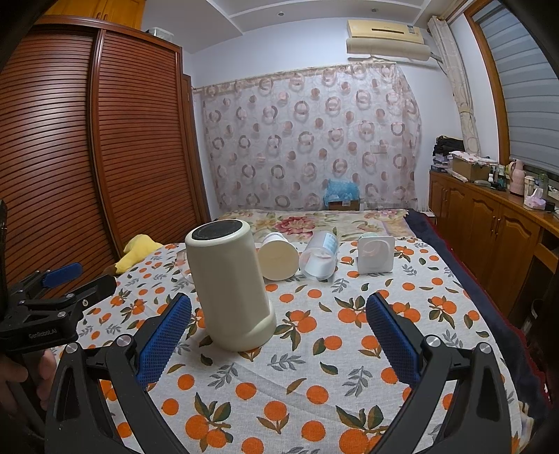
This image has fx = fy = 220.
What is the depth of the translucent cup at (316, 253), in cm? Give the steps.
Actual size ≈ 5.4 cm
Opposite edges: (303, 250), (336, 259)
Apparent size = √((336 − 303)² + (259 − 250)²) = 34 px
Distance = focal length × actual size ÷ apparent size = 220 × 5.4 ÷ 34 = 34.9 cm
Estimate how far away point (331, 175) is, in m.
2.09
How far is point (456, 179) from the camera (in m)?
1.26
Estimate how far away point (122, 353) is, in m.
0.05
